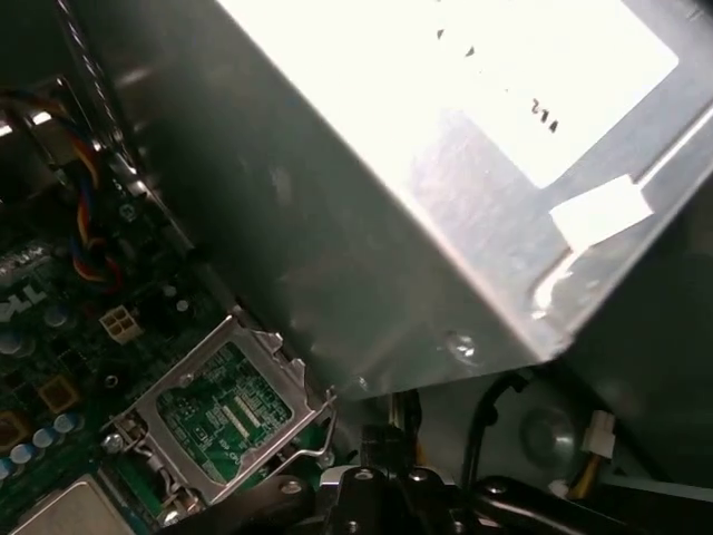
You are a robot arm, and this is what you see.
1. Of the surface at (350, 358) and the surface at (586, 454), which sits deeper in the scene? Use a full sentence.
Ranking the surface at (350, 358) and the surface at (586, 454) by depth, the farther comes out as the surface at (586, 454).
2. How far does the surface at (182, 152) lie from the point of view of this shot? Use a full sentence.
In this image, the depth of the surface at (182, 152) is roughly 12.4 centimeters.
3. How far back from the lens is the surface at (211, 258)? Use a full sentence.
Measured from the camera, the surface at (211, 258) is 19.2 centimeters away.
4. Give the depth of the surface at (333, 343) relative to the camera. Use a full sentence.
Along the camera's viewing axis, the surface at (333, 343) is 12.3 centimeters out.
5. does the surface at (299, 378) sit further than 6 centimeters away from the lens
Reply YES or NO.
YES.
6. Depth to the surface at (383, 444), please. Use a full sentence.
Seen from the camera, the surface at (383, 444) lies at a depth of 13.3 centimeters.
